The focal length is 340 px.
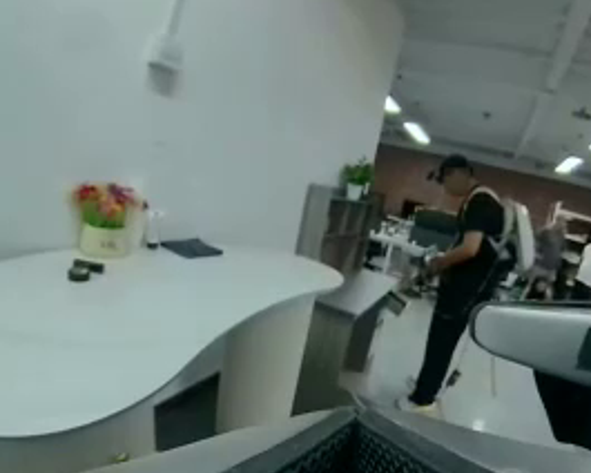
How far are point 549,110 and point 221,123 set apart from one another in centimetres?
371.6

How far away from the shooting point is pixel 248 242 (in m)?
1.52

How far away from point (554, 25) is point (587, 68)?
0.68 m

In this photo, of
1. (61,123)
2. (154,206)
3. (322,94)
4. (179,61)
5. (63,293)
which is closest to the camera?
(63,293)

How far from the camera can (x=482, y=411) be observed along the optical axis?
6.714 feet

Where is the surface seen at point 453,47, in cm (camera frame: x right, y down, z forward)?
(137.5, -172.0, 262.2)

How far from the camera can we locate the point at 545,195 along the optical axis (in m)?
3.87

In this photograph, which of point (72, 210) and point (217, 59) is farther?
point (217, 59)

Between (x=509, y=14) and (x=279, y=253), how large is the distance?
2.32 m

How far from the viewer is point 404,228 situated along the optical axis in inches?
176.54

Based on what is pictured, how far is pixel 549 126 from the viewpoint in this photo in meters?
3.41

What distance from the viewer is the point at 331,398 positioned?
1880 millimetres

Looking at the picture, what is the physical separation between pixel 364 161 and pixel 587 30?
6.214ft

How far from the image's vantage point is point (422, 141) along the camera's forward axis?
4092 mm

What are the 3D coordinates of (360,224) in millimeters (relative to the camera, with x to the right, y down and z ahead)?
(446, -87, 2309)

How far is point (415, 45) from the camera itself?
281.1cm

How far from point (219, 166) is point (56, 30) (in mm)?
693

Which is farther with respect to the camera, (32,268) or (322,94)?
(322,94)

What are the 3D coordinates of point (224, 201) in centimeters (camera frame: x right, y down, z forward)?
(-27.9, -13.5, 132.2)

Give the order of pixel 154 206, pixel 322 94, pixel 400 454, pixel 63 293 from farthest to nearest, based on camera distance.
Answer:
pixel 322 94
pixel 154 206
pixel 63 293
pixel 400 454

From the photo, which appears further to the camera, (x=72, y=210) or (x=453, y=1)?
(x=453, y=1)

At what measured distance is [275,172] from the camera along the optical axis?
1.54 meters

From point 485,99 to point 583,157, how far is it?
1590 millimetres
